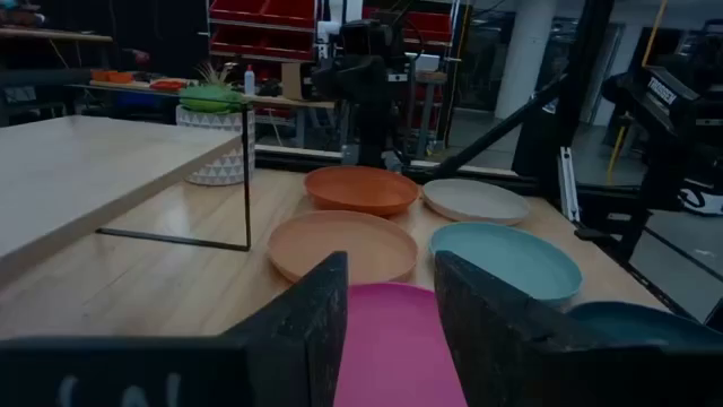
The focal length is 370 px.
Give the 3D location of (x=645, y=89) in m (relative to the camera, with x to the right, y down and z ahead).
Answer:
(0.618, -0.258, 0.795)

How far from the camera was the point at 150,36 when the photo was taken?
341.4 centimetres

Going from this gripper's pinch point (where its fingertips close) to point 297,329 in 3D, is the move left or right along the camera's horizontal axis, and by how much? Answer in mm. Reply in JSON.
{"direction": "left", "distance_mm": 21}

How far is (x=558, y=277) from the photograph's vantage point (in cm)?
44.8

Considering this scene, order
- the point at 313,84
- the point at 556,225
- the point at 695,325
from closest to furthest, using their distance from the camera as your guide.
the point at 695,325
the point at 313,84
the point at 556,225

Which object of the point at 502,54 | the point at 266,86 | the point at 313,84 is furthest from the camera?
the point at 502,54

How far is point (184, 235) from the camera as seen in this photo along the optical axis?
17.68 inches

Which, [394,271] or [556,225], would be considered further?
[556,225]

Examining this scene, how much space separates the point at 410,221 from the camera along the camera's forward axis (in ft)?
1.900

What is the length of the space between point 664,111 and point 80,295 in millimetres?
1006

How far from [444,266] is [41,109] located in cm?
437.3

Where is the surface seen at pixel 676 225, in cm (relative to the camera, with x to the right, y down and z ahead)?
(258.8, 15.2, 300.4)

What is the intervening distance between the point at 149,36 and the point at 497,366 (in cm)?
425.0

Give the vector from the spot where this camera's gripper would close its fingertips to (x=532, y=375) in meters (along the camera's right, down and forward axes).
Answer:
(0.017, 0.008, -0.052)

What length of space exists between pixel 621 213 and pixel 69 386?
3.046 ft

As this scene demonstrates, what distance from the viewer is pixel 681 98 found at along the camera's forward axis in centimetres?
70.8

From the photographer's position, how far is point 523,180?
2.626ft

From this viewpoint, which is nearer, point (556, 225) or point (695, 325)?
point (695, 325)

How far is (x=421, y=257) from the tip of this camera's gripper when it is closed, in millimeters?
370

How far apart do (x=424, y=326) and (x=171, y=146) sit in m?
0.283

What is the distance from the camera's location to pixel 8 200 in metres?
0.201

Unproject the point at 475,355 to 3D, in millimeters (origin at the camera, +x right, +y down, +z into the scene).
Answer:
(24, 32, 79)

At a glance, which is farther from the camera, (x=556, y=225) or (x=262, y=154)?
(x=262, y=154)

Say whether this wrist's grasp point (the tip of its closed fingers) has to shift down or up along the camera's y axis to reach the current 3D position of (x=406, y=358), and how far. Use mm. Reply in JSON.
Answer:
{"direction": "down", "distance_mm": 107}

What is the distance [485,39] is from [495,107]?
0.846 m

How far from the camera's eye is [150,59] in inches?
136.21

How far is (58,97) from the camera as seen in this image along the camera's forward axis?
3243 millimetres
